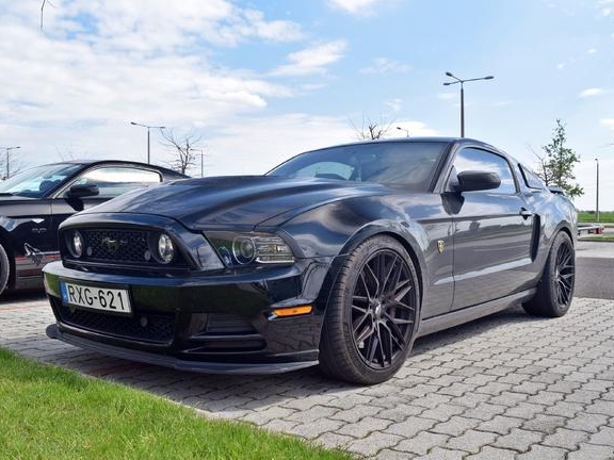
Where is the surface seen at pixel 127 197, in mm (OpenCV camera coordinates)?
(-1085, -196, 3933)

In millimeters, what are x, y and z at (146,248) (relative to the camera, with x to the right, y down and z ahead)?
(-831, 97, 3372)

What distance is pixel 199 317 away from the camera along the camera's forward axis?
3109 mm

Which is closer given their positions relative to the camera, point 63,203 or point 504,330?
point 504,330

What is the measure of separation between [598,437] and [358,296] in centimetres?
129

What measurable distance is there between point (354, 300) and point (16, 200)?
452 cm

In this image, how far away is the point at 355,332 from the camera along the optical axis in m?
3.40

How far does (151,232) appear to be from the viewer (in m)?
3.33

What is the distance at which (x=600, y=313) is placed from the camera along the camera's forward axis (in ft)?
20.1

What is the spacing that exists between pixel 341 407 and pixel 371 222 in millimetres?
992

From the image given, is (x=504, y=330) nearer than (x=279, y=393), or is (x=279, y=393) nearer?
(x=279, y=393)

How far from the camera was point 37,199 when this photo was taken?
6.71 metres

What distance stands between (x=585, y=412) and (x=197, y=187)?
236 cm

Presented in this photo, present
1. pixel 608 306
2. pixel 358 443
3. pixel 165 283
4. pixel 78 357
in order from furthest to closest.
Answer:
pixel 608 306, pixel 78 357, pixel 165 283, pixel 358 443

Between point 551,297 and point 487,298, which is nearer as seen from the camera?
point 487,298

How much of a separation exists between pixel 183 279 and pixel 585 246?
56.0 ft

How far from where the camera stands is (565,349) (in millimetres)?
4482

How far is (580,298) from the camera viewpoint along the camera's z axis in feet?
23.6

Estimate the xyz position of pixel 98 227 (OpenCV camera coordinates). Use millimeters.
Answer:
(-1165, -15, 3639)

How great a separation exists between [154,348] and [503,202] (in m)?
2.92

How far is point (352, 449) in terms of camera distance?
2.55 metres

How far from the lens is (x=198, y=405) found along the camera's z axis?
3.17m

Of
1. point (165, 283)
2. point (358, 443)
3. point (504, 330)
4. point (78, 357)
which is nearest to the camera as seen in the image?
point (358, 443)
